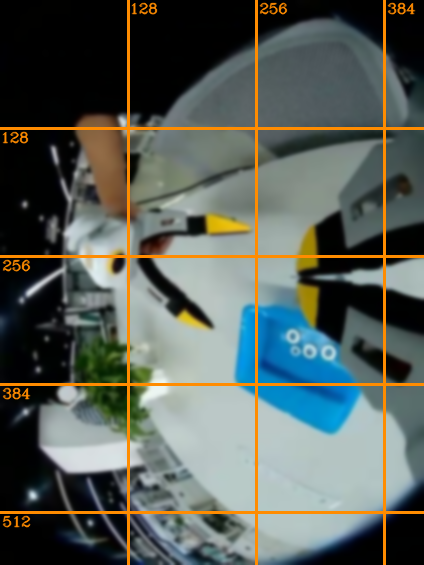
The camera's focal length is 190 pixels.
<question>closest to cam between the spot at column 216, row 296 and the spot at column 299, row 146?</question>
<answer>spot at column 299, row 146</answer>
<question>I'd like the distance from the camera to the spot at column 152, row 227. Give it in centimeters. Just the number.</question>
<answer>20.6</answer>
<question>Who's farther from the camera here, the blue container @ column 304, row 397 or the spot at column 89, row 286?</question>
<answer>spot at column 89, row 286</answer>
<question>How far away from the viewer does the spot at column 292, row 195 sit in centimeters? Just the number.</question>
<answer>22.1</answer>
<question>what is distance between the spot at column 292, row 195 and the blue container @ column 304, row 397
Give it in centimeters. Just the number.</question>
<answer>27.3</answer>
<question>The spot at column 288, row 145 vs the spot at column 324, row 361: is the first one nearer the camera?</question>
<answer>no</answer>
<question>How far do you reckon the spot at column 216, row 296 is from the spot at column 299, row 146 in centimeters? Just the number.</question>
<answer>30.8</answer>
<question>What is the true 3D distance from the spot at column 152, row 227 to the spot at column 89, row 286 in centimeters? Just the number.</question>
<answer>641.9</answer>
